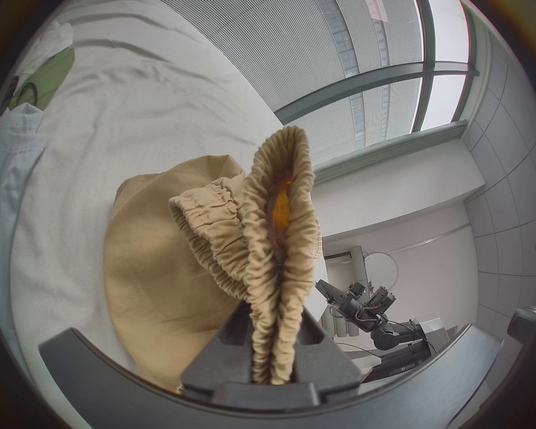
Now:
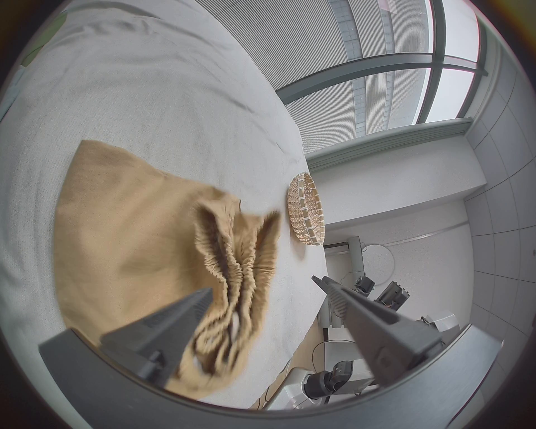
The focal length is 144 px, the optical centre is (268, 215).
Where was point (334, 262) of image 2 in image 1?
[338, 272]
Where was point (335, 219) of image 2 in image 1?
[336, 230]
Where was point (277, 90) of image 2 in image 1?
[276, 111]
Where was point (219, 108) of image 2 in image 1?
[227, 148]
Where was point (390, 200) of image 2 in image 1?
[390, 210]
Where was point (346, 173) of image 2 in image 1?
[346, 185]
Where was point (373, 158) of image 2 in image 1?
[372, 169]
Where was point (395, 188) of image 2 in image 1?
[395, 197]
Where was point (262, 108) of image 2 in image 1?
[263, 136]
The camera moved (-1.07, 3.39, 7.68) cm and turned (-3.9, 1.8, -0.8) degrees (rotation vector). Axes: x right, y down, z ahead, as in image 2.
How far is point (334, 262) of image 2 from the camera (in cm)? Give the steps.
Same point in image 1: (338, 272)
Lens distortion: too large to triangulate
Depth: about 231.5 cm
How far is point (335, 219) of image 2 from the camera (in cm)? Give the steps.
Same point in image 1: (336, 230)
Lens distortion: small
Corrected for the turn = (336, 230) rotated by (3.9, -1.8, 0.8) degrees = (330, 221)
Parallax in x = 330 - 335 = -5 px, too small to triangulate
Depth: about 176.2 cm
